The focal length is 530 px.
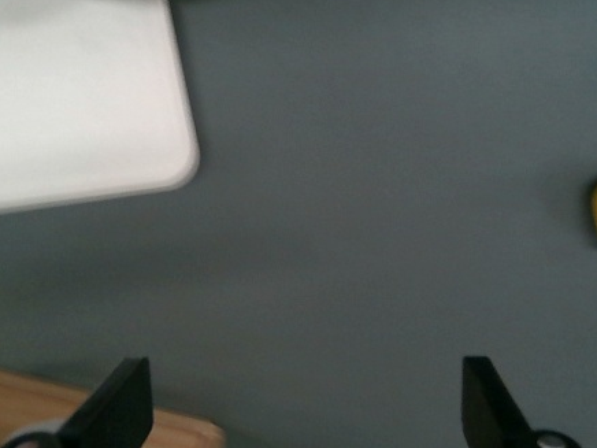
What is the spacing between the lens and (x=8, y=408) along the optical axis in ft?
1.730

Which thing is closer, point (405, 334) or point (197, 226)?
point (197, 226)

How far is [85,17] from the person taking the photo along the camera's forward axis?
433 mm

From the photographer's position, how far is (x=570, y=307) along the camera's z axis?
1.813 feet

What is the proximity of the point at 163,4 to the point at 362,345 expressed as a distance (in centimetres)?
38.0

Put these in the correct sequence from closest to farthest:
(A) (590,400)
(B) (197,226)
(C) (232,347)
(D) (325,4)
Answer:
1. (D) (325,4)
2. (B) (197,226)
3. (C) (232,347)
4. (A) (590,400)

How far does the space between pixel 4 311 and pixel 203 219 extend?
21.6cm

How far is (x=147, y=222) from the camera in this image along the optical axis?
1.652 feet

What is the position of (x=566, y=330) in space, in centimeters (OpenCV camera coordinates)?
(29.2, 11.7, 56.4)

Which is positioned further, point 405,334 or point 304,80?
point 405,334

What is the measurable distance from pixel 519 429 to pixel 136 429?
91 millimetres

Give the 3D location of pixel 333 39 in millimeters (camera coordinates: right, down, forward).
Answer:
(30, -160, 444)

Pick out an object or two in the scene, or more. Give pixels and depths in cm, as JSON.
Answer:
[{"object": "tray", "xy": [26, 88], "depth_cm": 45.4}]

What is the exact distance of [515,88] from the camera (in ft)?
1.520

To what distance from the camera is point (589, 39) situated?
448 millimetres

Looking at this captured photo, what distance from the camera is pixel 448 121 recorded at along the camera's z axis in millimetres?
473

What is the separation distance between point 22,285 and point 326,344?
302 millimetres

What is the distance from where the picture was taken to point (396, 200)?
0.501 meters
